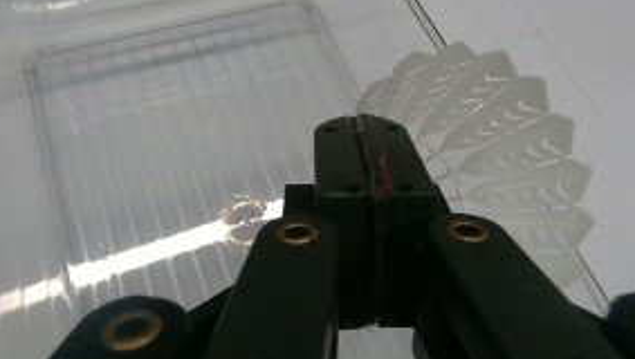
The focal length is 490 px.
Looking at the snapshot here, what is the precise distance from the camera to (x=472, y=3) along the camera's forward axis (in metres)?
0.294

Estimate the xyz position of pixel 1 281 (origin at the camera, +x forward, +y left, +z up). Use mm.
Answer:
(198, 127, -41)

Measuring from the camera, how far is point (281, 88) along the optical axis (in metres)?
0.252

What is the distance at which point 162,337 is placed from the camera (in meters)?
0.060

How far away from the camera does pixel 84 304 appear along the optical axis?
0.646 ft

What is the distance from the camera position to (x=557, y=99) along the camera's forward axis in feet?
0.872

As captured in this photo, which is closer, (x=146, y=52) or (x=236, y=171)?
(x=236, y=171)

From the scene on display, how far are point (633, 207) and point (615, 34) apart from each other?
0.118 metres

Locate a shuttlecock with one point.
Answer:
[494, 144]

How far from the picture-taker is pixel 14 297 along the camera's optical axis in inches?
7.70

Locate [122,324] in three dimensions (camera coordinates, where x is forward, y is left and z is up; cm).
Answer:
(6.2, 2.5, -1.9)

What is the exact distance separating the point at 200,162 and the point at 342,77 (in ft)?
0.286

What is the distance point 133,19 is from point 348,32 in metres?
0.117

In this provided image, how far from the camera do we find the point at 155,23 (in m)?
0.265

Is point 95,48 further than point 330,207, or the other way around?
point 95,48

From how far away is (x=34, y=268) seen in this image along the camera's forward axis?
20.1 centimetres

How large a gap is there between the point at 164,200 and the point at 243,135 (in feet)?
0.158

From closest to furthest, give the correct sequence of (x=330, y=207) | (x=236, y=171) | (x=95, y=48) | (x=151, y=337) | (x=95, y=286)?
(x=151, y=337) < (x=330, y=207) < (x=95, y=286) < (x=236, y=171) < (x=95, y=48)
